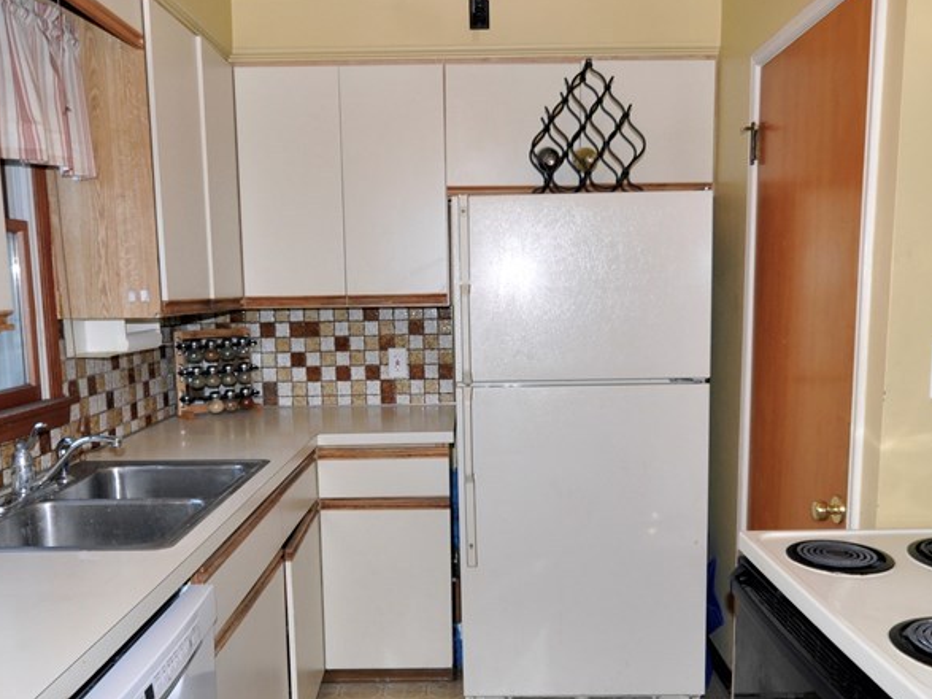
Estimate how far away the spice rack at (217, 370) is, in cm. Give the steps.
Edge pixels: (217, 327), (217, 412)
Physical size: about 34.8 cm
Size in the image = 412 - 327 = 85 px
Focal length: about 810 px
Distance from the camera = focal length * physical size / size in the image = 810 * 34.8 / 85 = 331.6 cm
